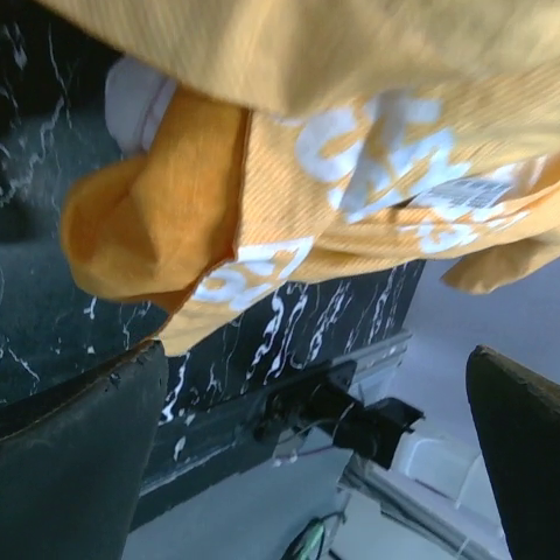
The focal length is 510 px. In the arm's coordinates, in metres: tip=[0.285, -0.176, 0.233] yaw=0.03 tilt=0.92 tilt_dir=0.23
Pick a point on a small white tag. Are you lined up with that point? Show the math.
Small white tag: pixel (474, 193)
Where the gripper would land if lowered straight down: (151, 249)
Error right in the picture ≈ 0.115 m
Error up in the picture ≈ -0.003 m
Picture right, in the arm's axes = (cos(yaw), sin(yaw)) = (cos(0.03), sin(0.03)) = (1.000, 0.030)
Picture up, in the arm's axes = (-sin(yaw), cos(yaw)) = (-0.030, 1.000)
Move = error right * picture right + error up * picture up = 0.115 * (1.000, 0.030) + (-0.003) * (-0.030, 1.000) = (0.115, 0.000) m
Target = tip + move = (0.285, -0.176) + (0.115, 0.000) = (0.400, -0.176) m
Length of the move = sqrt(0.115^2 + 0.000^2) = 0.115 m
Lined up (within 0.02 m)? 0.115 >= 0.02, so no
